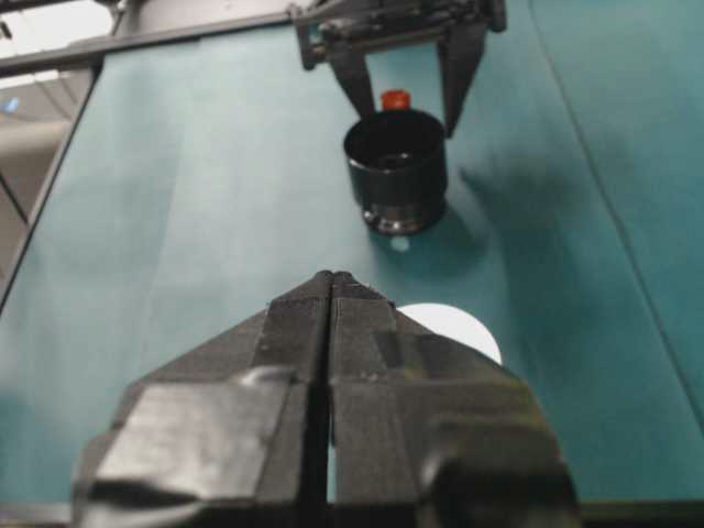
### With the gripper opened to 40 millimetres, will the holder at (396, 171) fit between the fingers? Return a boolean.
False

